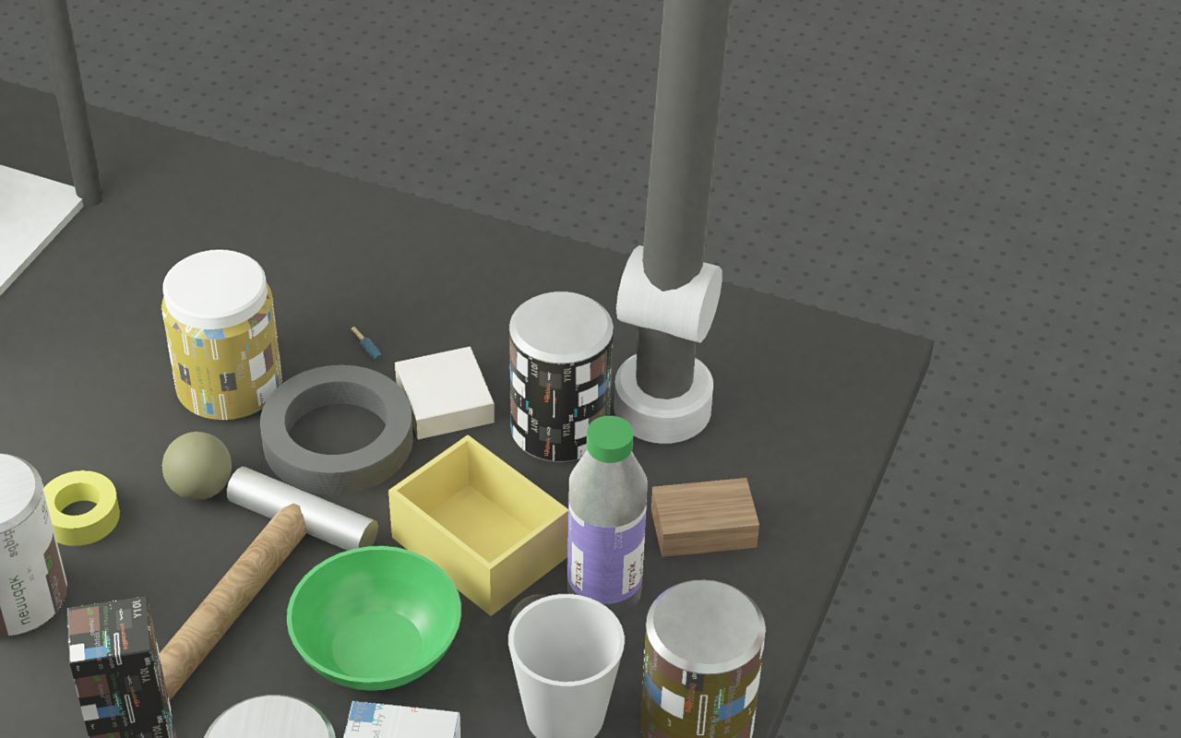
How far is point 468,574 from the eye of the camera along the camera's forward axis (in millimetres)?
1406

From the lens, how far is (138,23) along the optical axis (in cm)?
301.3

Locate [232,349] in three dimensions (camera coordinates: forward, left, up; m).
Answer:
(1.488, 0.259, 0.014)

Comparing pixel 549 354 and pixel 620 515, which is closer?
pixel 620 515

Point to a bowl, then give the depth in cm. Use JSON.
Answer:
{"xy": [374, 617], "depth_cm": 140.5}

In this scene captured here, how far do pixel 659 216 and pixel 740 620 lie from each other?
298mm

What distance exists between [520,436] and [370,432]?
0.379ft

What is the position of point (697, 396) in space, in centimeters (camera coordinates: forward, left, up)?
(152.1, -8.0, -2.0)

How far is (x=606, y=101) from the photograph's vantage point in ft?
9.509

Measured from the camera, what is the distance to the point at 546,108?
9.465 ft

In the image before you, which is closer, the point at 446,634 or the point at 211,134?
the point at 446,634

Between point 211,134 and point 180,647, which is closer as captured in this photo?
point 180,647

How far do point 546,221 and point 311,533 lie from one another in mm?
1303

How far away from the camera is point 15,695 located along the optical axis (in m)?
1.358

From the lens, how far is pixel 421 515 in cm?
141.3

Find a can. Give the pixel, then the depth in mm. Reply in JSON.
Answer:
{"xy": [701, 662], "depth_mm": 1251}

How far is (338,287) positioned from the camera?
1652mm

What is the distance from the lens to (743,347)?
5.285ft

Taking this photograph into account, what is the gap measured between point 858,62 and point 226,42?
0.918 m
